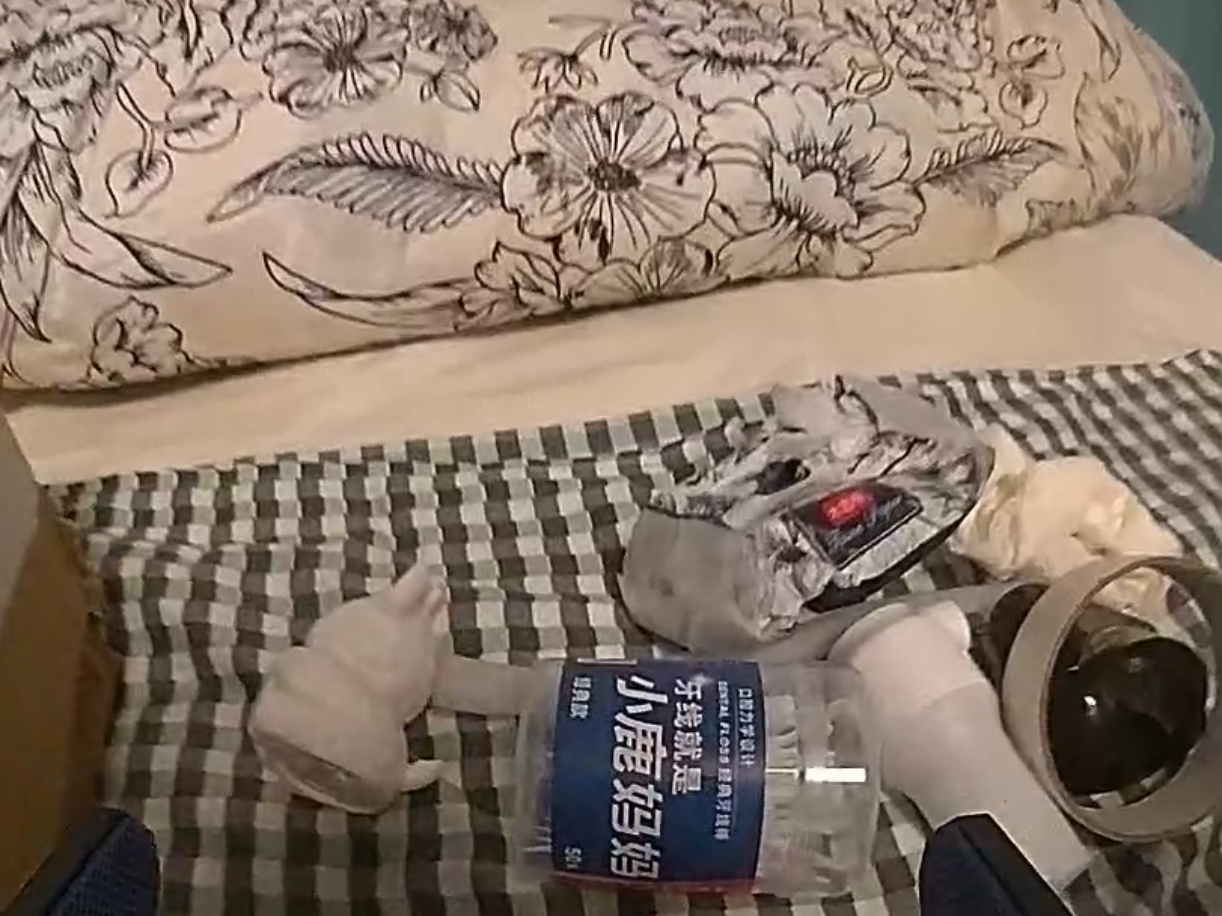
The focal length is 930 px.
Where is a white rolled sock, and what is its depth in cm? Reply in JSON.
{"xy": [356, 692], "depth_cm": 25.1}
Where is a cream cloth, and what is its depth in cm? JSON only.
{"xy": [1057, 496], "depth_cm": 27.8}
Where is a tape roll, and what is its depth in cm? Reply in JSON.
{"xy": [1132, 699], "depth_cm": 23.9}
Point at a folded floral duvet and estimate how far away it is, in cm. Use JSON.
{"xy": [424, 97], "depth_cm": 40.0}
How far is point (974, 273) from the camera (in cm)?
49.0
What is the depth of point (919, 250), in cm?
47.8
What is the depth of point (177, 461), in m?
0.398
